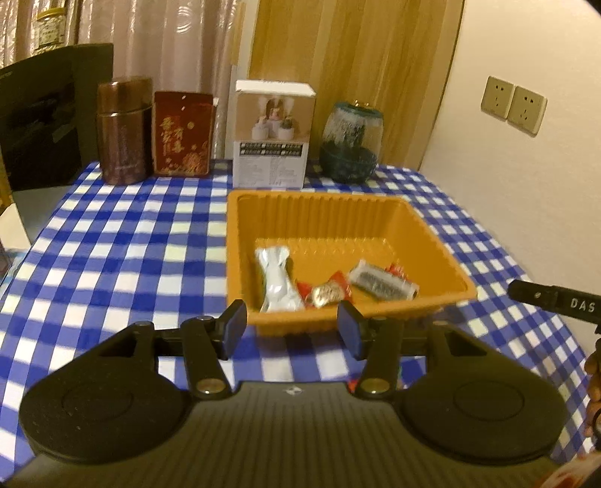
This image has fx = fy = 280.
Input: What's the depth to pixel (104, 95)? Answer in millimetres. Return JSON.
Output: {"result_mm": 345}
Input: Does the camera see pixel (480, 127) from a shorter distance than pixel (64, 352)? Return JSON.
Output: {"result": false}
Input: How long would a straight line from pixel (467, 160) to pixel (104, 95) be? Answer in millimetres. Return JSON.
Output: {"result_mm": 776}
